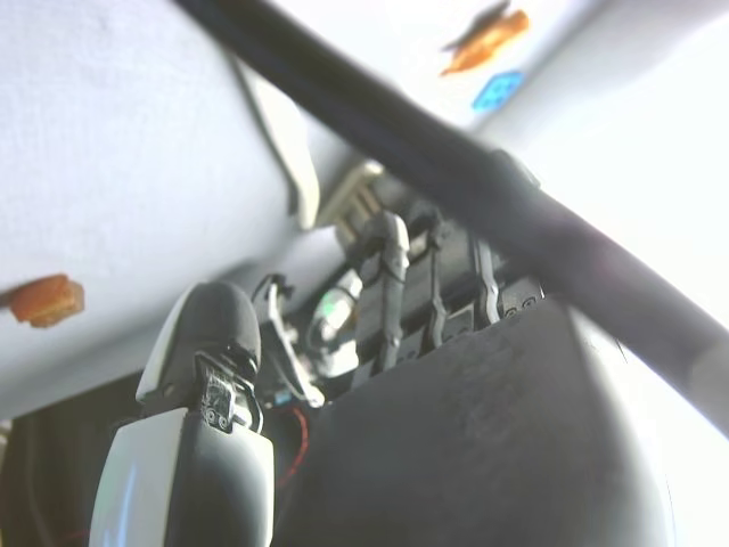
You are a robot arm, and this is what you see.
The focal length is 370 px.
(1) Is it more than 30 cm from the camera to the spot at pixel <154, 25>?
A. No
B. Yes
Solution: A
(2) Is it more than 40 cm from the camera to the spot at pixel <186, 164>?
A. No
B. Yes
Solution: A
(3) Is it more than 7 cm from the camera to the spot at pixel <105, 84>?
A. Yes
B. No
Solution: A
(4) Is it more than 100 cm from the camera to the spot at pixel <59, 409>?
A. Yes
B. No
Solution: B
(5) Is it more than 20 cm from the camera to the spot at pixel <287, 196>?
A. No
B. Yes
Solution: B
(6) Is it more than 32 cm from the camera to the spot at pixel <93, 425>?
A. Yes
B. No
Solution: A
